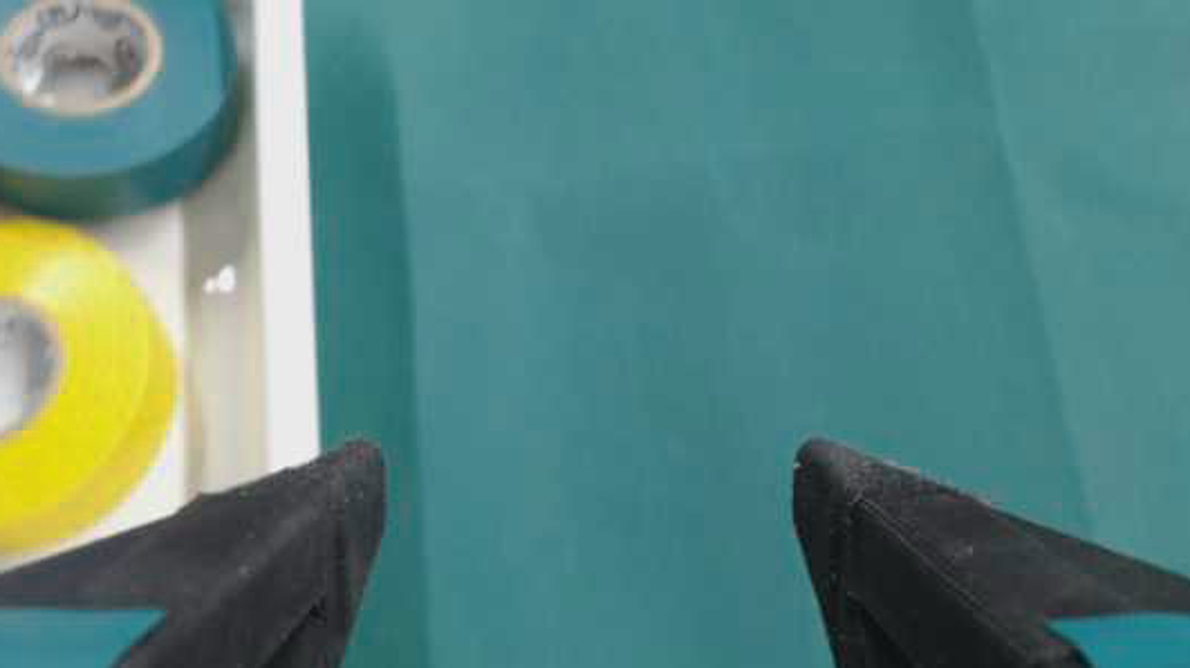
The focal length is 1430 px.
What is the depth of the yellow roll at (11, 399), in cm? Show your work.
Actual span ~ 7.4 cm
Opposite edges: (11, 220), (11, 550)
Span in the image = 550 - 220 = 330 px
Depth = focal length * actual span / span in the image = 1430 * 7.4 / 330 = 32.1 cm
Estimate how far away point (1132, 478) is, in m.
0.291
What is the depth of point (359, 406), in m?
0.319
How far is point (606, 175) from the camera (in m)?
0.333
